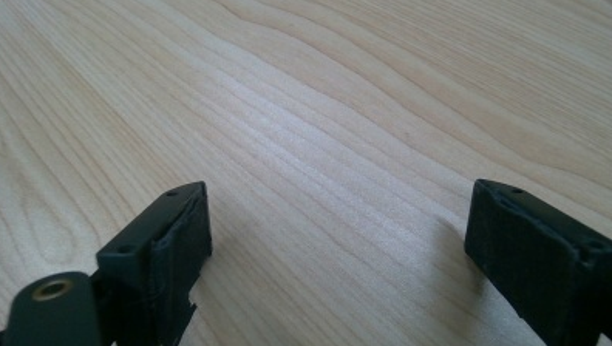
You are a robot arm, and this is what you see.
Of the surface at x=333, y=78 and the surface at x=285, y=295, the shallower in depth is the surface at x=285, y=295.
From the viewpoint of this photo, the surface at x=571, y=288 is 6.0 cm away.
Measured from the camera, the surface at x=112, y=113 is 12.8 cm away.
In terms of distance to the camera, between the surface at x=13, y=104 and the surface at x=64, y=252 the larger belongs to the surface at x=13, y=104.
